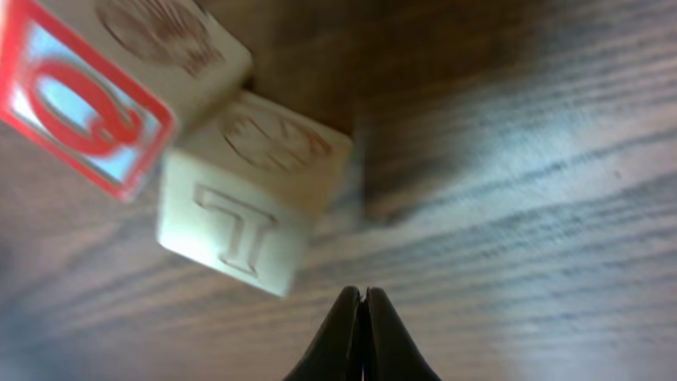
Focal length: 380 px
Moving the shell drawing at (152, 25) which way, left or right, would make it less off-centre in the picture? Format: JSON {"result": "right"}
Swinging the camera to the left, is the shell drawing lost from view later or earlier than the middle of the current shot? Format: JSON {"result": "later"}
